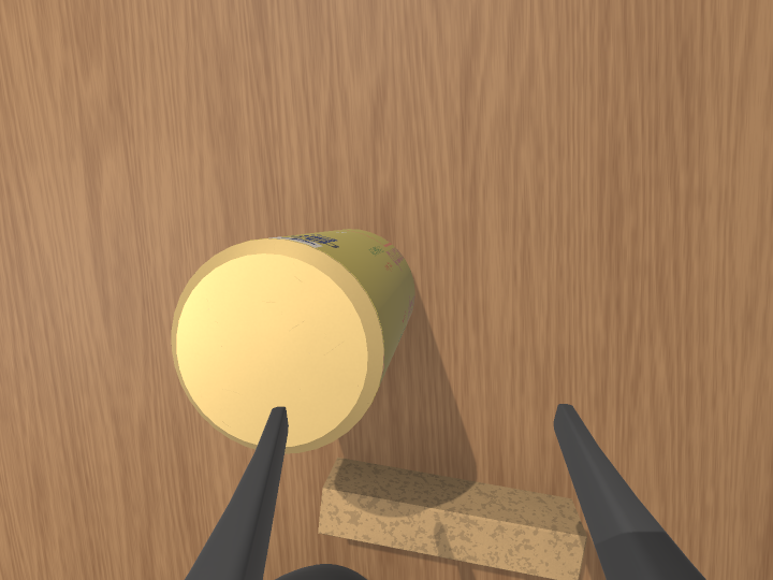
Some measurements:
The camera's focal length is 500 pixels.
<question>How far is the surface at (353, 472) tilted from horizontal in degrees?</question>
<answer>~90 deg</answer>
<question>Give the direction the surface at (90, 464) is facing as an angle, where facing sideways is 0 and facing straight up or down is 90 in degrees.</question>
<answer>~90 deg</answer>
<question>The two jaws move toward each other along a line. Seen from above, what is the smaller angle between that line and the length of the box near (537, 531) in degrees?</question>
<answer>~7 deg</answer>
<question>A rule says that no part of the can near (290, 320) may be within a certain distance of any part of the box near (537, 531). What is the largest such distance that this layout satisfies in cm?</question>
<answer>~6.1 centimetres</answer>
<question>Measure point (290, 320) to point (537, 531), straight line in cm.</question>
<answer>~17.1 centimetres</answer>
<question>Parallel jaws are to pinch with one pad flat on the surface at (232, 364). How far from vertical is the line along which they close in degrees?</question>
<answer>~0 deg</answer>
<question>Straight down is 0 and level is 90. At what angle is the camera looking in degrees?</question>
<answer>~11 deg</answer>
